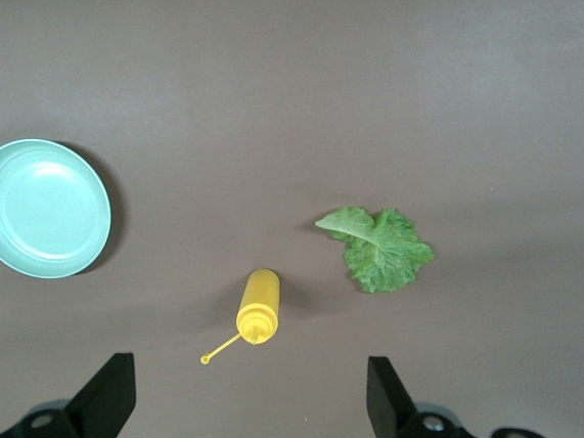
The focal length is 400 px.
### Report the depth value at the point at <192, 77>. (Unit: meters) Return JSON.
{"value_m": 0.529}

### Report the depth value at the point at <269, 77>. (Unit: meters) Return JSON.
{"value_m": 0.529}

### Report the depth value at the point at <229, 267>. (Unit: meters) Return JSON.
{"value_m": 0.581}

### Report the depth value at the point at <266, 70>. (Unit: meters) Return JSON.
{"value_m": 0.527}

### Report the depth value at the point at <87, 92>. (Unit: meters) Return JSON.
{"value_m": 0.534}

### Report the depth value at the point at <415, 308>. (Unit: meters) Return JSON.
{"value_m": 0.592}

